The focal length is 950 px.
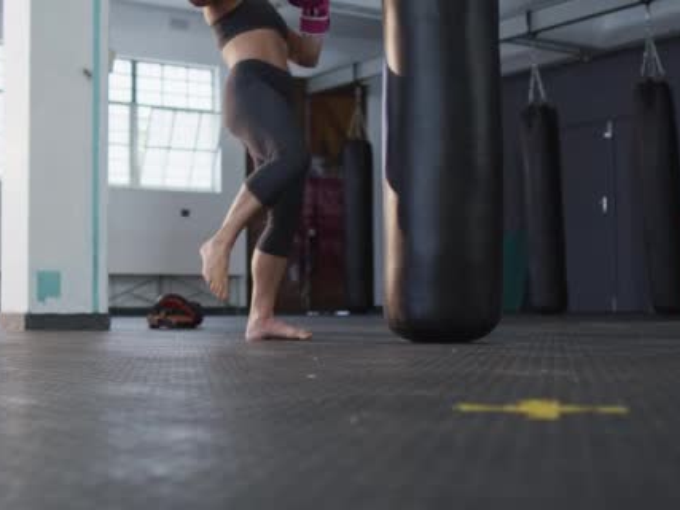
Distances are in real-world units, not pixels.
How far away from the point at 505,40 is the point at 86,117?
5793mm

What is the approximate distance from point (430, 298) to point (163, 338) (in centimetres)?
116

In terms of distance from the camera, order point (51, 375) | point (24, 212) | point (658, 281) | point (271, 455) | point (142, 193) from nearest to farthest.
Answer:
point (271, 455)
point (51, 375)
point (24, 212)
point (658, 281)
point (142, 193)

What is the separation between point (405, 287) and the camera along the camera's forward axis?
2.55 metres

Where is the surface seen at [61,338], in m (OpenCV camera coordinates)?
(-0.99, 0.30, 3.35)

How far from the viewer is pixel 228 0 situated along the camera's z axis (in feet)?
9.98

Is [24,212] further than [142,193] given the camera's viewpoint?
No

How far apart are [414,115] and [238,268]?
955 cm

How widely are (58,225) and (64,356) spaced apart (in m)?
2.51

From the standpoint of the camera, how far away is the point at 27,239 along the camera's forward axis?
14.7 feet

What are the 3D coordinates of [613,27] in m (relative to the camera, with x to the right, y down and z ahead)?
(3.03, -2.51, 10.48)

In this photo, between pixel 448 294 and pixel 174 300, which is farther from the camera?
pixel 174 300

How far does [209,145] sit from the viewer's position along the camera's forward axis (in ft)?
40.0

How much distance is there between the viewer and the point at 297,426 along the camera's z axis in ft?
3.08

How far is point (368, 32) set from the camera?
461 inches

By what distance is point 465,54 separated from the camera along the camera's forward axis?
2.52 meters

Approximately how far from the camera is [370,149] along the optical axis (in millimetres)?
9938

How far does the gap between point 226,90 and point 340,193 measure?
390 inches

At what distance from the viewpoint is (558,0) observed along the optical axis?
32.6 feet

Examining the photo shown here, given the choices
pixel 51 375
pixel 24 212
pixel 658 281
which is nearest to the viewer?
pixel 51 375

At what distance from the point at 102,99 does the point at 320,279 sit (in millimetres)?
8148

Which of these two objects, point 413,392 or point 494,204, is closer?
point 413,392

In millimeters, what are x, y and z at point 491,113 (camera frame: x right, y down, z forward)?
(410, -382, 2564)
